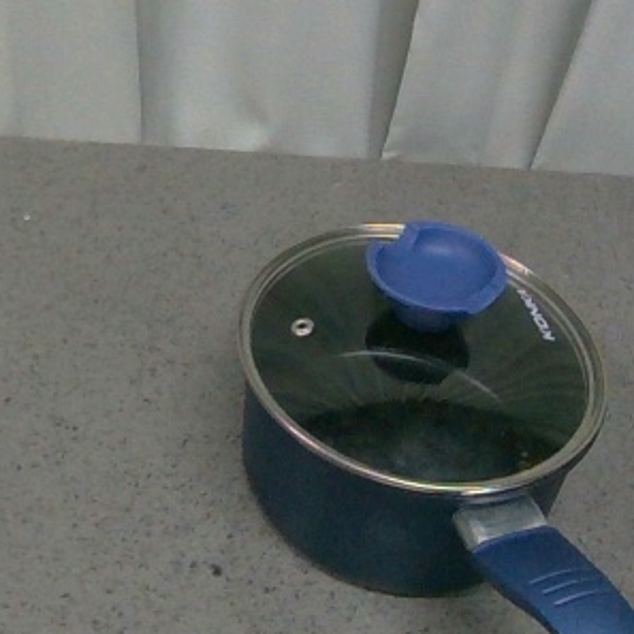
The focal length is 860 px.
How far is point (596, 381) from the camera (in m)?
0.379
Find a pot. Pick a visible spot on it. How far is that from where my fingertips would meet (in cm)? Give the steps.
Where the fingertips would meet: at (346, 356), depth ≈ 10.2 cm
Pot: at (400, 496), depth ≈ 33.2 cm
Forward = object depth - fingertip depth = 33.2 - 10.2 = 23.0 cm
Right of the fingertips ≈ 4.5 cm
Down from the fingertips ≈ 9.7 cm
Straight-line distance = √(forward² + right² + down²) = √(23.0² + 4.5² + 9.7²) = 25.4 cm
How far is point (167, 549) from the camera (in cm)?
39.9
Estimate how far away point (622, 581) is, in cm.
40.0
